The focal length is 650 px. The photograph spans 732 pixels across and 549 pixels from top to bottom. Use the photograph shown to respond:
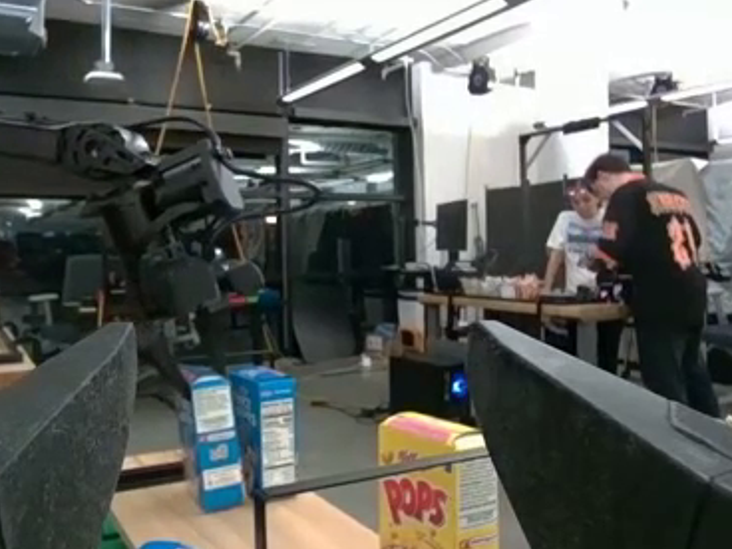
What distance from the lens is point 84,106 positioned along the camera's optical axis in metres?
4.379

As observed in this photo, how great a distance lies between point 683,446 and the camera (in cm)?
7.3

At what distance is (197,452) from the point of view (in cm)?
62.5

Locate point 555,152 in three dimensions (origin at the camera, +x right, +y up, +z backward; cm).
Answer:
(138.8, 92.0, -508.6)

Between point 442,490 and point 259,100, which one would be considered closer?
point 442,490

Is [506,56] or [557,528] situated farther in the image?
[506,56]

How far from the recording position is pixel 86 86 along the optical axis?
14.391ft

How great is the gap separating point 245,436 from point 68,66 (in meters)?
4.523

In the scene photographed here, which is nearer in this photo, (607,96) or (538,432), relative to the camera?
(538,432)

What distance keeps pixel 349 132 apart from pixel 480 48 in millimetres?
1188

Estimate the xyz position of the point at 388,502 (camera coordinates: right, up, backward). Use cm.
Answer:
(1.4, -16.4, -48.2)

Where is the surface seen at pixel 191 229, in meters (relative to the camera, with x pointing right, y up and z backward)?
(-0.162, 0.041, -0.584)

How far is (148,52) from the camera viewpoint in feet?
15.017

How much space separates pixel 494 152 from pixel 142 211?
480.0cm

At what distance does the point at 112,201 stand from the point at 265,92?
455.9 centimetres

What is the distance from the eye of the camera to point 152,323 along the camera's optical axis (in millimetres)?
585

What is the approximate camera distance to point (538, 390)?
9.1cm

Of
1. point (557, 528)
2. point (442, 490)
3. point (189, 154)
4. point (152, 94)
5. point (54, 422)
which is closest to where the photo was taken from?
point (54, 422)

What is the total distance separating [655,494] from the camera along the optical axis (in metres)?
0.072

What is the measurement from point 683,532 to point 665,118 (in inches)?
218.22

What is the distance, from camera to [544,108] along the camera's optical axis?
5.149 m

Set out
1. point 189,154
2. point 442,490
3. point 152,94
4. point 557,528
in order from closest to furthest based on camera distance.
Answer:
1. point 557,528
2. point 442,490
3. point 189,154
4. point 152,94

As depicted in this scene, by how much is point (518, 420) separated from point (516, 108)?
5.360m
